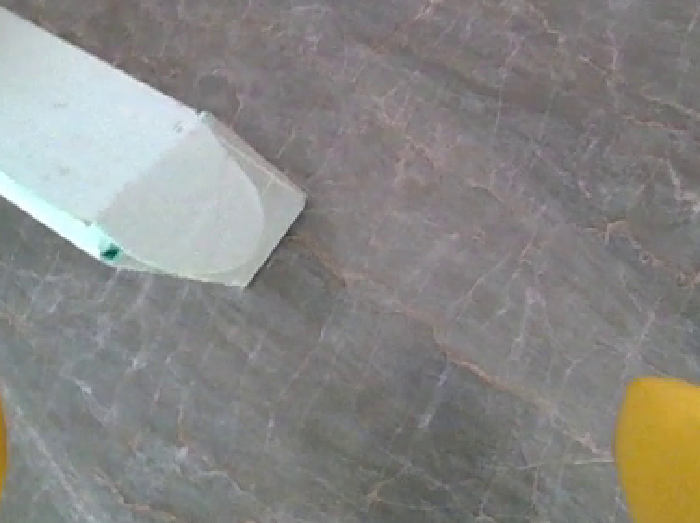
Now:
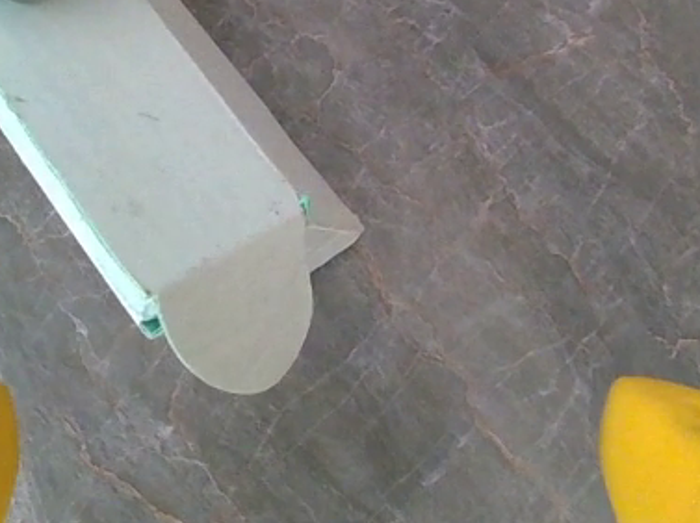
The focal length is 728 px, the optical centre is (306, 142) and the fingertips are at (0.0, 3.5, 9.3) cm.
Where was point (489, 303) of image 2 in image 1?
[429, 249]
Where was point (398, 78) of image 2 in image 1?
[293, 83]
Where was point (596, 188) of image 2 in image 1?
[493, 117]
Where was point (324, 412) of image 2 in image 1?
[313, 392]
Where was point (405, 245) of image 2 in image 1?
[341, 223]
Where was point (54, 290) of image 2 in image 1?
[53, 362]
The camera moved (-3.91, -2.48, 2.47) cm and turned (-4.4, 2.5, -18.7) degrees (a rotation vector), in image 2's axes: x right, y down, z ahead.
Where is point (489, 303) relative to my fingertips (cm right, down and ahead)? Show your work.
In image 1: (429, 249)
Lens distortion: small
Without the rotation = (429, 249) rotated by (4.4, -2.5, 18.7) degrees = (365, 221)
Parallax in x = 365 − 489 = -124 px
Pixels from centre = 365 − 306 = 59 px
Depth = (focal length × move right − pixels from centre × move ahead) ÷ parallax = (728 × (-3.91) − 59 × 2.47) ÷ (-124) = (-2846.48 − 145.73) ÷ (-124) = -2992.21 ÷ (-124) = 24.1 cm
Right of the camera = (x − centre x) × depth ÷ focal length = (489 − 306) × 24.1 ÷ 728 = 6.1 cm
Down from the camera = (y − centre y) × depth ÷ focal length = (303 − 142) × 24.1 ÷ 728 = 5.3 cm
From the fingertips = (right, down, depth) − fingertips = (6.1, 5.3, 24.1) − (0.0, 3.5, 9.3) = (6.1, 1.8, 14.8) cm
If I closed now, would that point be between the fingertips? no
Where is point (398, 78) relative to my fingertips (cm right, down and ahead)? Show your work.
In image 1: (293, 83)
Lens distortion: small
Without the rotation = (293, 83) rotated by (4.4, -2.5, 18.7) degrees = (290, 21)
Parallax in x = 290 − 398 = -108 px
Pixels from centre = 290 − 306 = -16 px
Depth = (focal length × move right − pixels from centre × move ahead) ÷ parallax = (728 × (-3.91) − (-16) × 2.47) ÷ (-108) = (-2846.48 − (-39.52)) ÷ (-108) = -2806.96 ÷ (-108) = 26.0 cm
Right of the camera = (x − centre x) × depth ÷ focal length = (398 − 306) × 26.0 ÷ 728 = 3.3 cm
Down from the camera = (y − centre y) × depth ÷ focal length = (78 − 142) × 26.0 ÷ 728 = -2.3 cm
From the fingertips = (right, down, depth) − fingertips = (3.3, -2.3, 26.0) − (0.0, 3.5, 9.3) = (3.3, -5.8, 16.7) cm
If I closed now, would that point be between the fingertips? no
